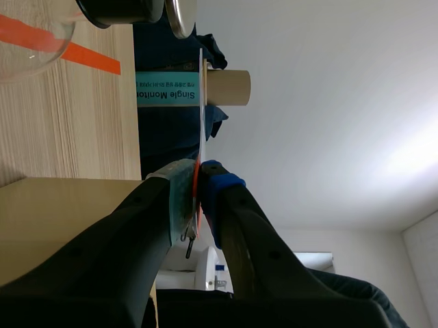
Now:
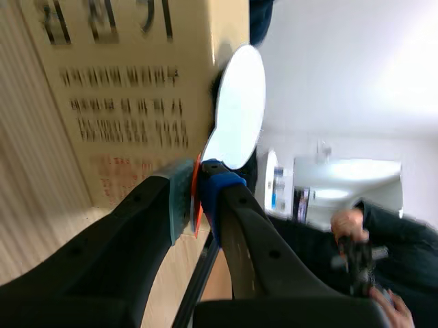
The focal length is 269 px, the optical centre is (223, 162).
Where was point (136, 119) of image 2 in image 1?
out of view
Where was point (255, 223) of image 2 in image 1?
on the gripper
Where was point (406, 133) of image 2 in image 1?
[331, 224]
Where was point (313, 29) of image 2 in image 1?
[241, 143]
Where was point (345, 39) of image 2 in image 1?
[268, 151]
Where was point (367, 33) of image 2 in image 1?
[285, 148]
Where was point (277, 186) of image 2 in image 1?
[219, 283]
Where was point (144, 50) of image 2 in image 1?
out of view
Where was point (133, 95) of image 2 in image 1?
out of view
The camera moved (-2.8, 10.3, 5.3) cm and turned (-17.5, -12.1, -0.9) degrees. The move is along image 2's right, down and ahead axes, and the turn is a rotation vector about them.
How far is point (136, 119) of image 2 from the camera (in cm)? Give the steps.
Match in image 1: out of view, so can't triangulate
Depth by eye ≈ 14.9 cm
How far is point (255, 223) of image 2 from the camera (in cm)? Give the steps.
Match in image 1: it moves with the camera, so can't triangulate
Depth by eye ≈ 7.9 cm
